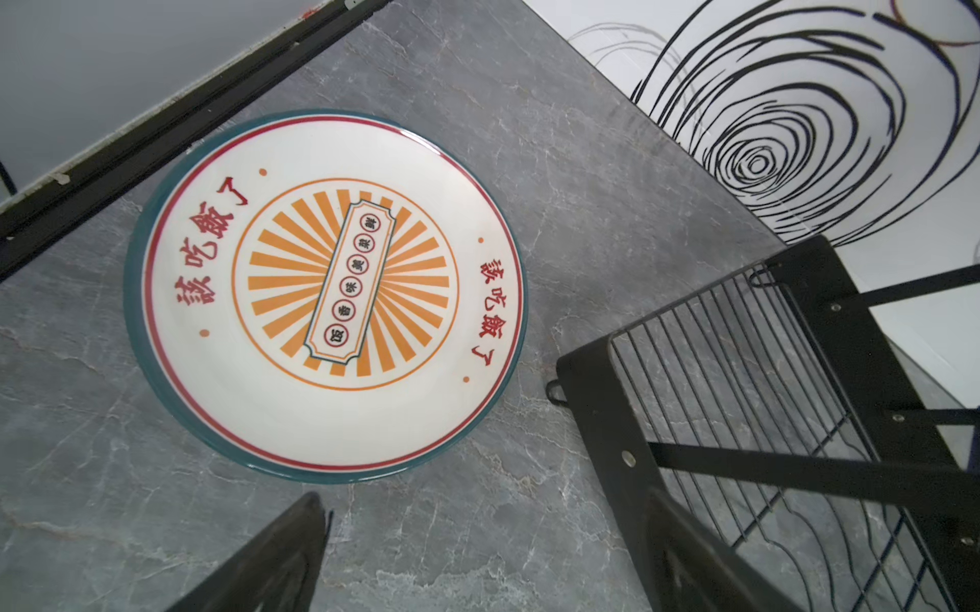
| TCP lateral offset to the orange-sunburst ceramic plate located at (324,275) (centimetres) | left: 9.2 |
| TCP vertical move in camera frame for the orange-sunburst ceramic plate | up |
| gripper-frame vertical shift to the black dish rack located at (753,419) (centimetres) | down: 12.2 |
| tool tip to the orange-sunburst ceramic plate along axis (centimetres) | 12.7 |
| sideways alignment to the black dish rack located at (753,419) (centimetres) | right: 23.2 |
